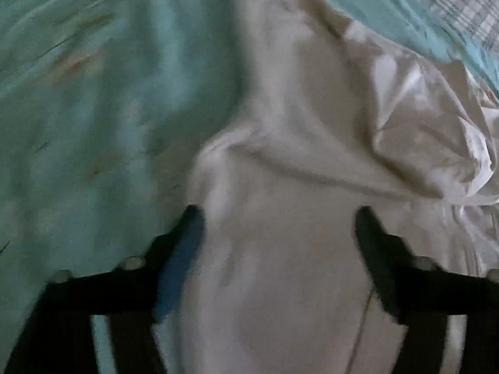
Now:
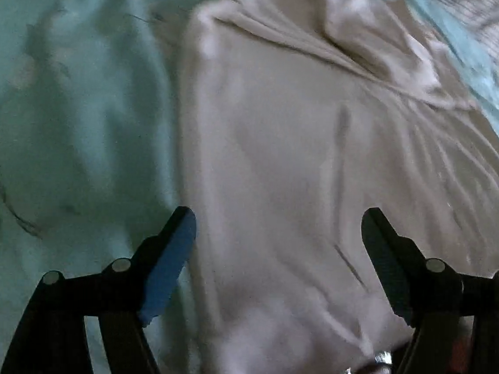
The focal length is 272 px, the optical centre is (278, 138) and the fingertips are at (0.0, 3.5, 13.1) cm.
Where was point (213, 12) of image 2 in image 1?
[228, 143]
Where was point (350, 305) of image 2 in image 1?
out of view
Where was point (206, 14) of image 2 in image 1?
[219, 148]
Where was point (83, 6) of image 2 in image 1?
[69, 127]
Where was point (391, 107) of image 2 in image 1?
[436, 231]
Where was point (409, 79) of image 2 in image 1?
[464, 193]
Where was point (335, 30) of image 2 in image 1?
[383, 141]
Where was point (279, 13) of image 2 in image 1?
[314, 124]
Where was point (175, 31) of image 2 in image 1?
[180, 167]
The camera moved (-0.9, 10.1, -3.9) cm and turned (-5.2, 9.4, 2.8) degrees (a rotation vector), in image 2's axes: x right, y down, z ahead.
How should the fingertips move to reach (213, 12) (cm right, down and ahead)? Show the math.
Same point in image 1: (228, 143)
Lens distortion: too large to triangulate
Depth by eye ≈ 21.4 cm
Right of the camera ≈ -5.7 cm
Down from the camera ≈ -10.9 cm
Offset = (right, down, depth) - fingertips = (-5.7, -10.9, 21.4) - (0.0, 3.5, 13.1) = (-5.7, -14.4, 8.3) cm
Would the fingertips close on that exact spot? no
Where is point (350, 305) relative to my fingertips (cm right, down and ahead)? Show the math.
Same point in image 1: out of view, so can't triangulate
Depth by eye ≈ 14.9 cm
Right of the camera ≈ 4.7 cm
Down from the camera ≈ 11.0 cm
Offset = (right, down, depth) - fingertips = (4.7, 11.0, 14.9) - (0.0, 3.5, 13.1) = (4.7, 7.5, 1.8) cm
Would the fingertips close on that exact spot? no
